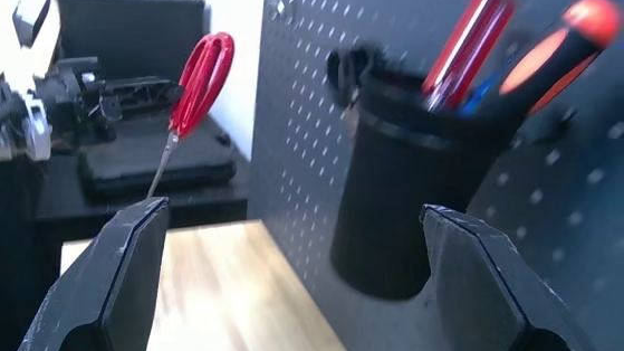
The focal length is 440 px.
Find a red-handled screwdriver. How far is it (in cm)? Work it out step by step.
Location: (546, 68)
Edge pixels: (532, 46), (568, 85)
Size in pixels = sqrt((568 - 532)^2 + (85 - 46)^2) = 53 px
Physical size ≈ 2.3 cm
Depth = focal length * physical size / size in pixels = 440 * 2.3 / 53 = 19.1 cm
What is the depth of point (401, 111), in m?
0.201
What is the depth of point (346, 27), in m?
0.418
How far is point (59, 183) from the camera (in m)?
0.949
